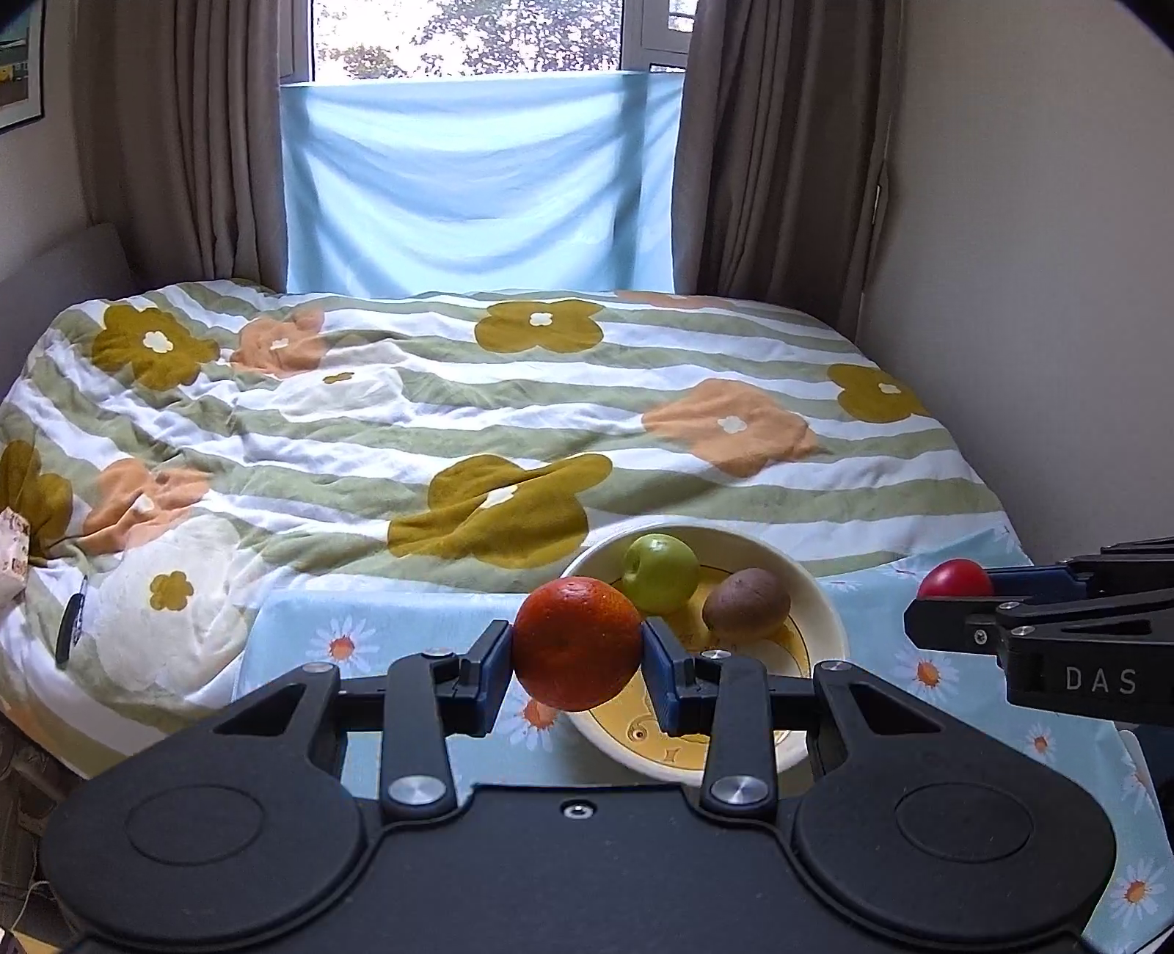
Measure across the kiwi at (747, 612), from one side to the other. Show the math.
True size ~ 4.8 cm
Opposite edges: (737, 571), (755, 641)
Size in the image = sqrt((755 - 737)**2 + (641 - 571)**2) = 72 px
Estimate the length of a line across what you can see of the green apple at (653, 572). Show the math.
True size ~ 5.1 cm
Opposite edges: (624, 558), (693, 593)
Size in the image = sqrt((693 - 624)**2 + (593 - 558)**2) = 77 px
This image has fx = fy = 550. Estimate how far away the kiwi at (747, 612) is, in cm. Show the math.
Depth = focal length * true size / size in the image = 550 * 4.8 / 72 = 36.7 cm
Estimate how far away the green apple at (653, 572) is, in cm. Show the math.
Depth = focal length * true size / size in the image = 550 * 5.1 / 77 = 36.4 cm
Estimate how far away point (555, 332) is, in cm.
105.6
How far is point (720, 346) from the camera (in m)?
1.069
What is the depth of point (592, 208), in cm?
136.3
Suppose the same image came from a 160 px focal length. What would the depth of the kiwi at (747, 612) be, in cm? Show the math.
Depth = focal length * true size / size in the image = 160 * 4.8 / 72 = 10.7 cm
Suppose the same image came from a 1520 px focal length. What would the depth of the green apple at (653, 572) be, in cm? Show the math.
Depth = focal length * true size / size in the image = 1520 * 5.1 / 77 = 100.7 cm
